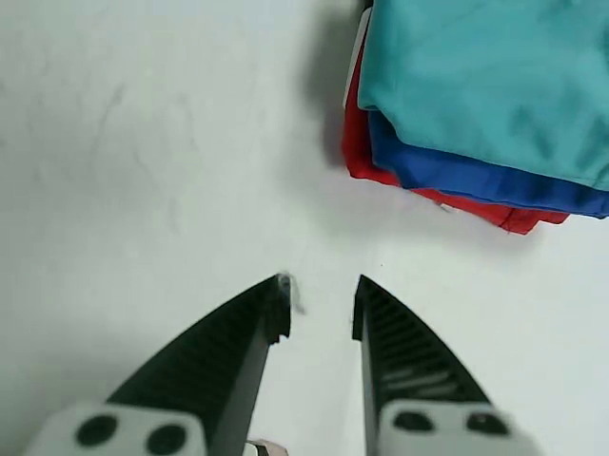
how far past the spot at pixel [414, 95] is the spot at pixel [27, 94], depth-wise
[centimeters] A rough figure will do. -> 5 centimeters
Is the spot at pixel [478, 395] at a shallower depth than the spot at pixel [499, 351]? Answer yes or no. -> yes
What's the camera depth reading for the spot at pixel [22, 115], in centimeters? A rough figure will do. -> 26 centimeters
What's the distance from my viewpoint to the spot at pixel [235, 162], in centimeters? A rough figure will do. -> 28 centimeters
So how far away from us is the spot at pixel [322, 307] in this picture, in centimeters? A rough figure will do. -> 28 centimeters
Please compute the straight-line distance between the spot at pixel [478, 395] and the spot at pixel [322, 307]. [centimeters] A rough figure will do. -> 20 centimeters
